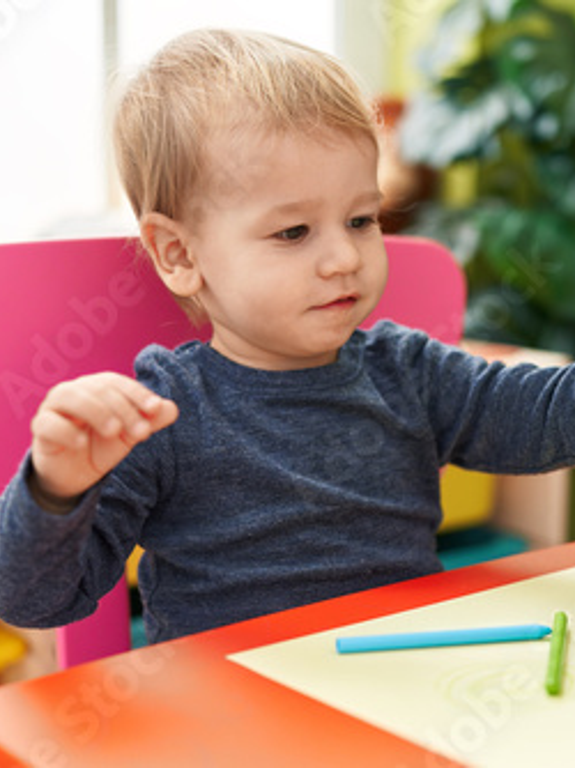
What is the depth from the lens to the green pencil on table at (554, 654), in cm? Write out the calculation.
Edges: (562, 611), (552, 697)
Real size across the line of sight ≈ 4.4 cm
Apparent size = √((562 - 552)² + (697 - 611)²) = 87 px
Focal length ≈ 1200 px
Depth = focal length · real size / apparent size = 1200 · 4.4 / 87 = 60.7 cm
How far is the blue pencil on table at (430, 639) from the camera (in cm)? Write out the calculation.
Edges: (335, 646), (551, 631)
Real size across the line of sight ≈ 11.7 cm
Apparent size = √((551 - 335)² + (646 - 631)²) = 217 px
Depth = focal length · real size / apparent size = 1200 · 11.7 / 217 = 64.7 cm
